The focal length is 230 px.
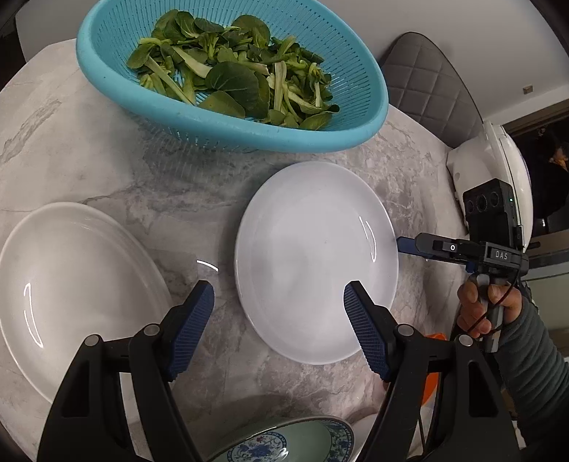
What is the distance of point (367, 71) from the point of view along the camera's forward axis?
179 millimetres

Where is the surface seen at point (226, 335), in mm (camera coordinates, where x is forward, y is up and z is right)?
(172, -88, -48)

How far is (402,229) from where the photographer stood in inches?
12.10

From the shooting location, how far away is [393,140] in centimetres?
33.9

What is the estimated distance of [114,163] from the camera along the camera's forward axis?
0.145 meters

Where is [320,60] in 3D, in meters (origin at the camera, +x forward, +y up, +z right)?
(0.199, 0.191, 0.042)

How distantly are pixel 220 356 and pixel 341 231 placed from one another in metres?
0.176

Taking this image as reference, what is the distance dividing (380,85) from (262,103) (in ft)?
0.370

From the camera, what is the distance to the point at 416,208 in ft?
1.115

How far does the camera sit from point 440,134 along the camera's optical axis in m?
0.635

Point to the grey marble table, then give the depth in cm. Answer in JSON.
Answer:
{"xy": [103, 168], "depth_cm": 14.0}

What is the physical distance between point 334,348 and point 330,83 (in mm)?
287

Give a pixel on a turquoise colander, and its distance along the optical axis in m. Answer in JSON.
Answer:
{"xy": [231, 76], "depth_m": 0.145}

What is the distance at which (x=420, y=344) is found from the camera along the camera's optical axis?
6.4 centimetres

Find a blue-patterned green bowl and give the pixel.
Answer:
(286,445)

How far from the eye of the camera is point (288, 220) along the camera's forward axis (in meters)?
0.212

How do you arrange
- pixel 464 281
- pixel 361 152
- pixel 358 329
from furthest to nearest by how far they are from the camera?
pixel 464 281 → pixel 361 152 → pixel 358 329

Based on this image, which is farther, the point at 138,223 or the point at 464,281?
the point at 464,281

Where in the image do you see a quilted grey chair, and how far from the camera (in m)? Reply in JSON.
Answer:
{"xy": [429, 91], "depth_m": 0.597}

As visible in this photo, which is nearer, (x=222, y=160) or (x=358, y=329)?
(x=358, y=329)

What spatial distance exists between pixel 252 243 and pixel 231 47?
209mm
